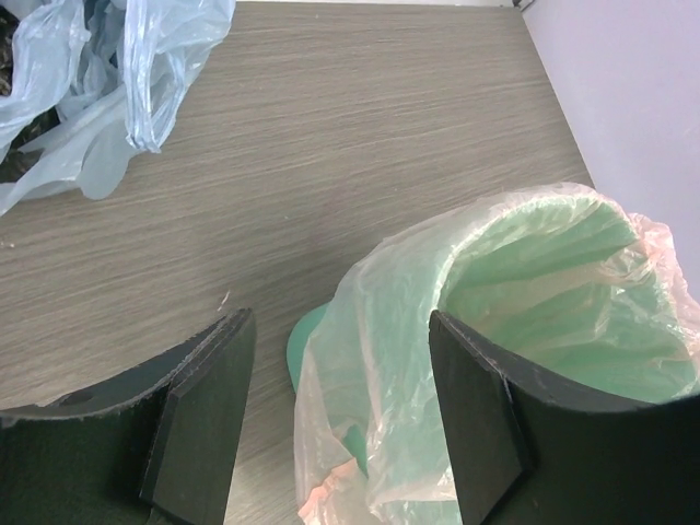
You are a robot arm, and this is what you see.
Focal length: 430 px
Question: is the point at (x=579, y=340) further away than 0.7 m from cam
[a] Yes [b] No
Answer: [b]

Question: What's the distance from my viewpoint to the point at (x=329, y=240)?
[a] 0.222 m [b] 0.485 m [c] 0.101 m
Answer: [b]

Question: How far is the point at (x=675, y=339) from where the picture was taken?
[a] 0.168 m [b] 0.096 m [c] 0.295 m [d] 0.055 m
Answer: [c]

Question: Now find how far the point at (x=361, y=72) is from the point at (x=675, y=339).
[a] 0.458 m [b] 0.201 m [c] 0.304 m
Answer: [a]

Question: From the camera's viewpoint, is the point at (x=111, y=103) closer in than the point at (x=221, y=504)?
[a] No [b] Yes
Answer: [a]

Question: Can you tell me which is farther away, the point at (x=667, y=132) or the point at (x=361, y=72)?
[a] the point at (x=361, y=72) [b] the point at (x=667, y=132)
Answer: [b]

